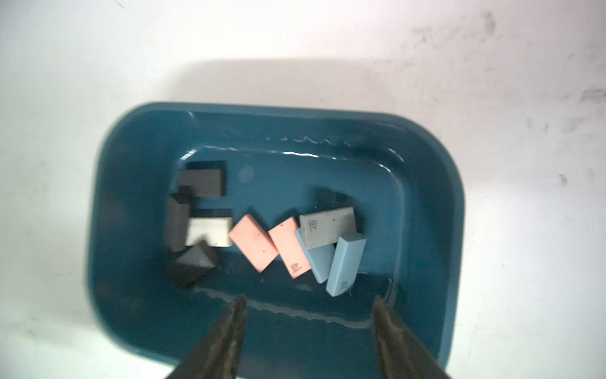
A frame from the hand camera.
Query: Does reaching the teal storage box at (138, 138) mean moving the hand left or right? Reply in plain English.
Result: With the gripper as reference, the teal storage box at (138, 138) sits to the left.
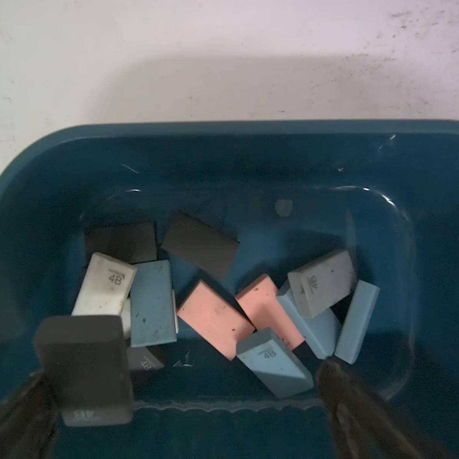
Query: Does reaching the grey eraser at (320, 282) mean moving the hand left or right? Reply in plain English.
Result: With the gripper as reference, the grey eraser at (320, 282) sits to the right.
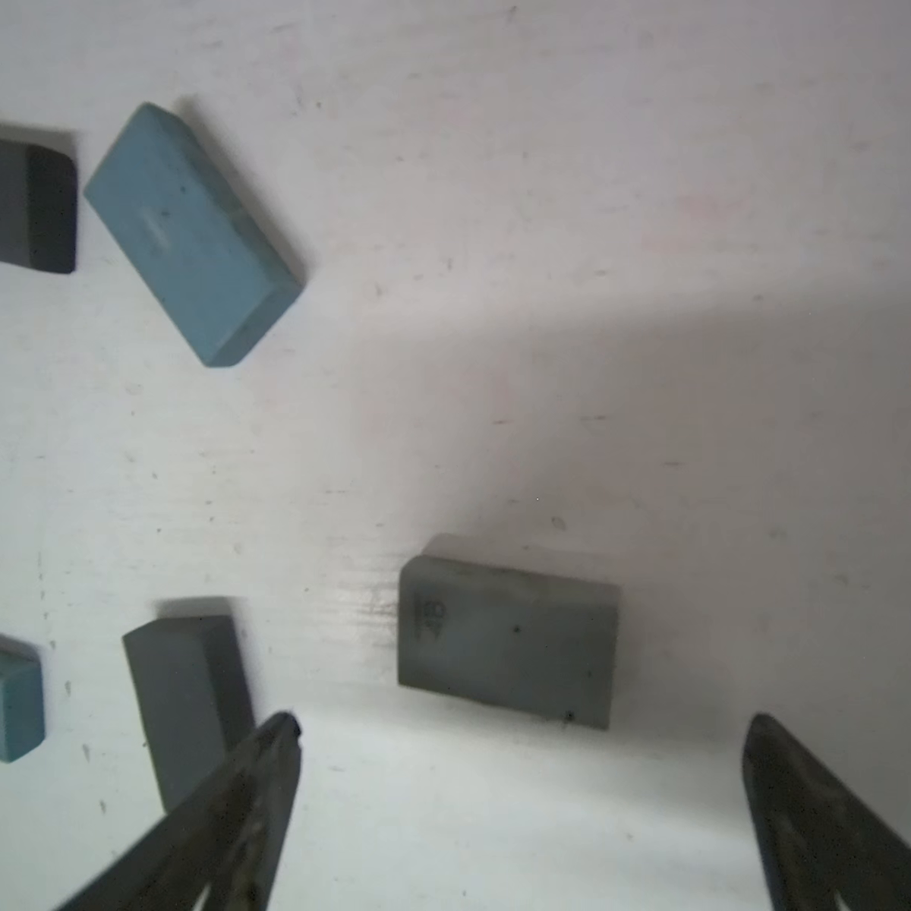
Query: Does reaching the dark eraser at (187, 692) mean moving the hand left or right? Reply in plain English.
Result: With the gripper as reference, the dark eraser at (187, 692) sits to the left.
